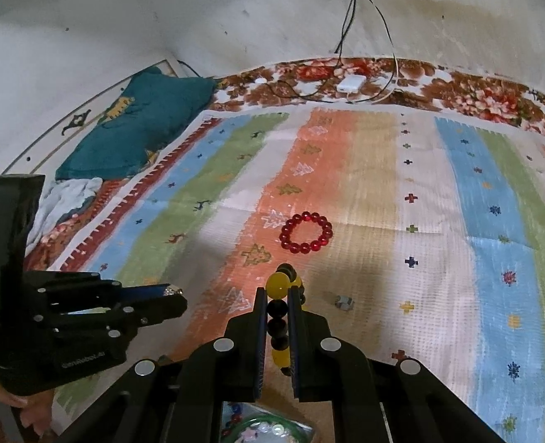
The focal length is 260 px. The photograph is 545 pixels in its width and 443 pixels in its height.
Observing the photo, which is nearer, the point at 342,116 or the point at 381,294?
the point at 381,294

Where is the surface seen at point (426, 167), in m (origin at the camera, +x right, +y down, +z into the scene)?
(0.268, -0.097, 0.381)

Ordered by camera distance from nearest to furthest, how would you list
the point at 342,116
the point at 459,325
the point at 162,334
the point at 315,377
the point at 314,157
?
the point at 315,377 → the point at 459,325 → the point at 162,334 → the point at 314,157 → the point at 342,116

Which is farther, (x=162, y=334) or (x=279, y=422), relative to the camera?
(x=162, y=334)

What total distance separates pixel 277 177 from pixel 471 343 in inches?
15.26

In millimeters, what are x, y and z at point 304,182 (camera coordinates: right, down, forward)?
(53, -66, 421)

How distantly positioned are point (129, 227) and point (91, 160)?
0.391 m

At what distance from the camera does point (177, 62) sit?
40.98 inches

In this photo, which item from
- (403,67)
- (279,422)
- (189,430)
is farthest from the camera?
(403,67)

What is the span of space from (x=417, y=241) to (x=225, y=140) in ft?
1.657

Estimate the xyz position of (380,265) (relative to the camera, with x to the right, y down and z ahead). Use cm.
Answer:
(12.4, 5.0, 27.4)

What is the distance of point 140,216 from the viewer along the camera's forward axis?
0.465 meters

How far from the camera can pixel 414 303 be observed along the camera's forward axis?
0.228 metres

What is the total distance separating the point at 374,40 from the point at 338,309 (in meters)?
0.937

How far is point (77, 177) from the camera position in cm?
63.2

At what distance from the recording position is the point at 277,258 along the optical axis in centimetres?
31.7

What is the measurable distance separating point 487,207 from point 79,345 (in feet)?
1.543

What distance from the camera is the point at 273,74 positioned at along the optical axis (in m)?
0.893

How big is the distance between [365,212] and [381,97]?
488 millimetres

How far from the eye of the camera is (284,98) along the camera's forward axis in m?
0.758

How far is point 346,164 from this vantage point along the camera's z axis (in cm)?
43.5

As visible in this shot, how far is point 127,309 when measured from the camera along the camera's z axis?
132 mm

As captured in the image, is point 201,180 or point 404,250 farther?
point 201,180
